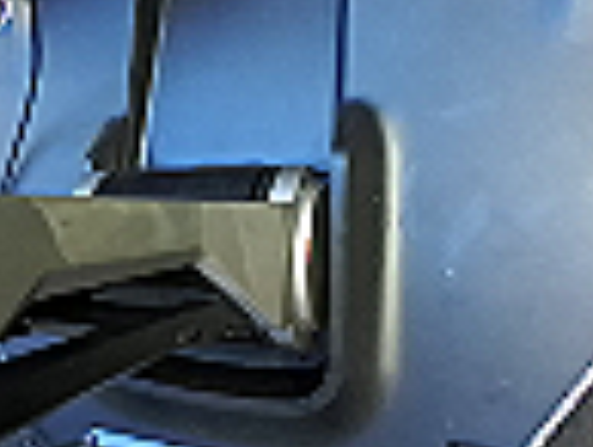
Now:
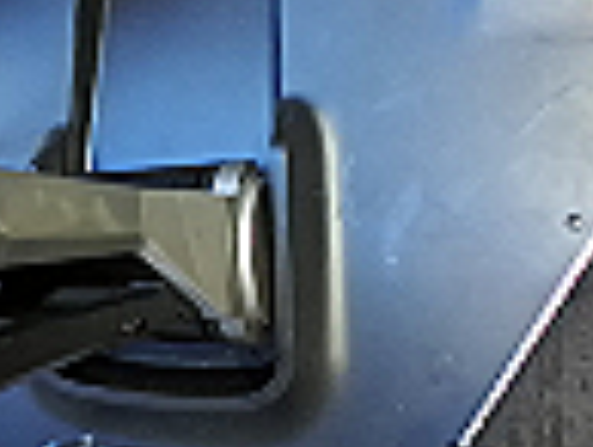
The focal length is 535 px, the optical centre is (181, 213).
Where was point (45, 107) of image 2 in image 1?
[102, 98]
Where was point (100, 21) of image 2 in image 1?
[161, 10]
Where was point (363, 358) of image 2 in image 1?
[415, 373]
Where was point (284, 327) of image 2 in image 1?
[334, 335]
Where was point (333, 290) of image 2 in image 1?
[387, 301]
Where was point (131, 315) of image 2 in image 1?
[186, 326]
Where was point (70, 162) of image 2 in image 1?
[125, 156]
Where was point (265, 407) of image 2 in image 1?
[313, 413]
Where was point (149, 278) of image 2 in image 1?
[205, 289]
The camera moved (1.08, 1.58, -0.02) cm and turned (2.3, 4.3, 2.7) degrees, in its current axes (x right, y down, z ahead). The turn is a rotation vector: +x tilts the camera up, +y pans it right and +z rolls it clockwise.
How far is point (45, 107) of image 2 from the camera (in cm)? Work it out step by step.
In image 1: (102, 98)
Lens distortion: small
With the camera's turn undone = (102, 98) rotated by (-2.3, -4.3, -2.7) degrees = (56, 124)
Shift in y = 124 - 107 = 17 px
Pixels from centre = 124 - 213 = -89 px
Depth = (focal length * move down - pixels from centre * move ahead) / shift = (535 * 1.58 - (-89) * (-0.02)) / 17 = (845.3 - 1.78) / 17 = 843.52 / 17 = 49.6 cm
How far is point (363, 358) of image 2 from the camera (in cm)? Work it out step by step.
In image 1: (415, 373)
Lens distortion: small
With the camera's turn undone = (415, 373) rotated by (-2.3, -4.3, -2.7) degrees = (379, 381)
Shift in y = 381 - 358 = 23 px
Pixels from centre = 381 - 213 = 168 px
Depth = (focal length * move down - pixels from centre * move ahead) / shift = (535 * 1.58 - 168 * (-0.02)) / 23 = (845.3 - (-3.36)) / 23 = 848.66 / 23 = 36.9 cm
